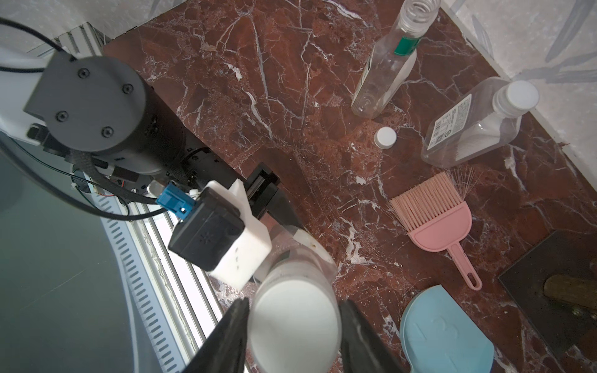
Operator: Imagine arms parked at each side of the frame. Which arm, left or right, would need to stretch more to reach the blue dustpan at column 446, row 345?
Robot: left
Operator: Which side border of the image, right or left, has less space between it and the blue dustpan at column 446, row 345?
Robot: right
